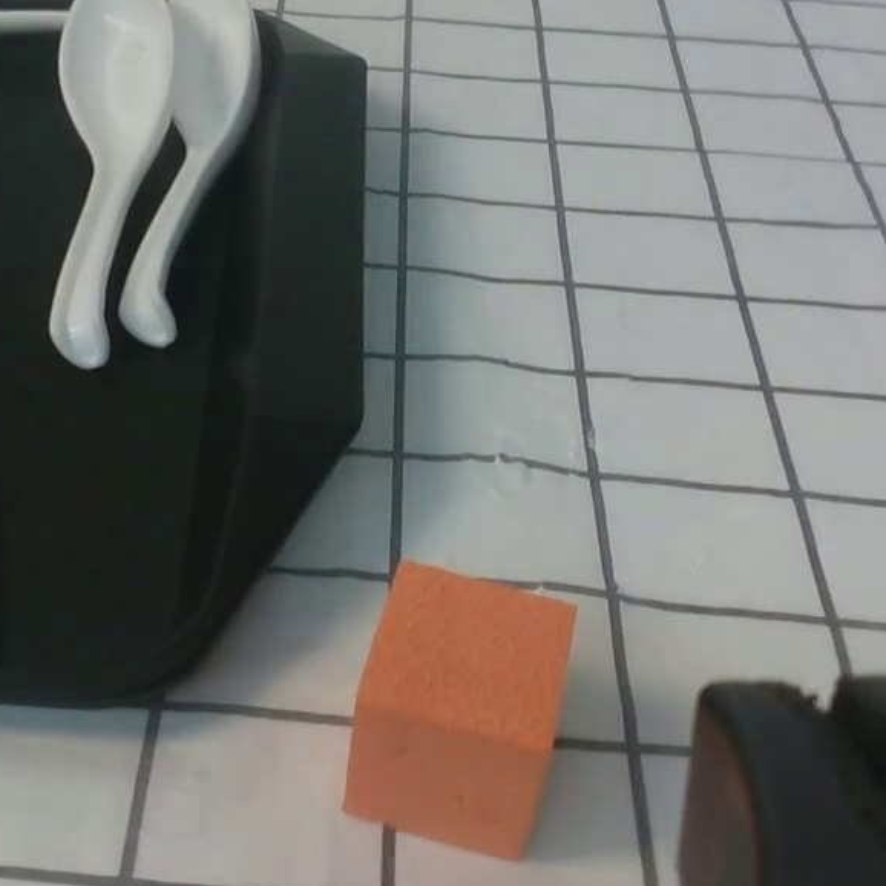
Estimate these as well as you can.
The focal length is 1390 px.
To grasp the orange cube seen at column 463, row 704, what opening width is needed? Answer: 1.3 inches
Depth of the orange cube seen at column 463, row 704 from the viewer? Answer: 9.3 inches
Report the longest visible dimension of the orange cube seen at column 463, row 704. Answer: 1.9 inches
